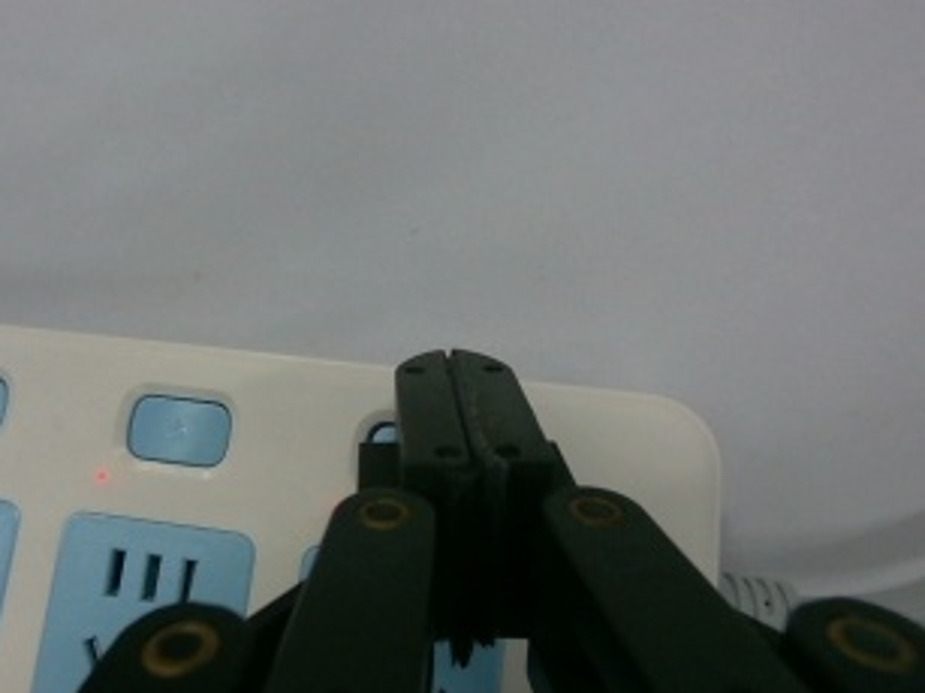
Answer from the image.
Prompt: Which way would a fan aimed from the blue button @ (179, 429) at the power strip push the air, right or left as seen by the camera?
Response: Left.

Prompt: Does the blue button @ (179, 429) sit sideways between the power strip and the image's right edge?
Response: Yes.

